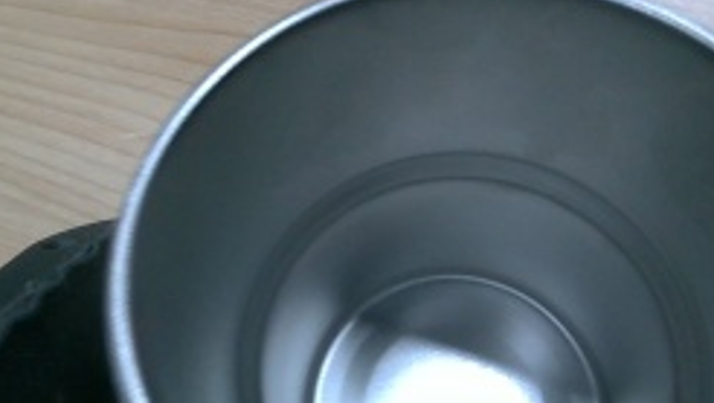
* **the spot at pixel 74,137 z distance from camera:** 192 millimetres
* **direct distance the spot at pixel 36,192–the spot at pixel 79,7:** 77 millimetres
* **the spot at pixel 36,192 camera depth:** 183 millimetres
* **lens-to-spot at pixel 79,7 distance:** 223 millimetres
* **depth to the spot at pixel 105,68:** 206 millimetres
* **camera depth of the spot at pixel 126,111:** 195 millimetres
